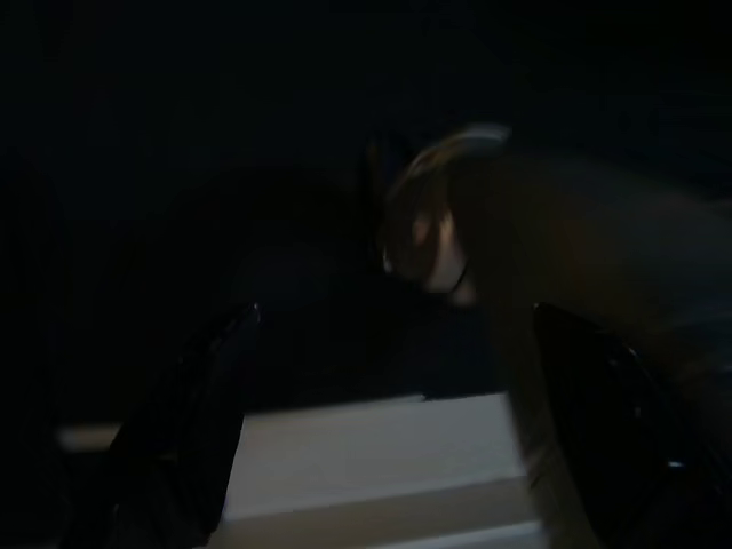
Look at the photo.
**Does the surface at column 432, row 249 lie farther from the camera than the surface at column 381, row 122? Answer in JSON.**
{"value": false}

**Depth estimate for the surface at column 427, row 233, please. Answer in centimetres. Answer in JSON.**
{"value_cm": 29.4}

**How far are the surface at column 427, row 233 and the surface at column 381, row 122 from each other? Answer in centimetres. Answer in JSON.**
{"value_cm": 34.5}

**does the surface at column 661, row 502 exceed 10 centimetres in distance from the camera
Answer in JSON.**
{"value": false}

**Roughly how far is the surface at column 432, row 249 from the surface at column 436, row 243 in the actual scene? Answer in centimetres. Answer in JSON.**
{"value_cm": 0.6}

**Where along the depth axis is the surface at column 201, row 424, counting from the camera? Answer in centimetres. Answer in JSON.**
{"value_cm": 7.4}

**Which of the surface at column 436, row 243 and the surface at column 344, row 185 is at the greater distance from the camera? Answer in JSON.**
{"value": "surface at column 344, row 185"}

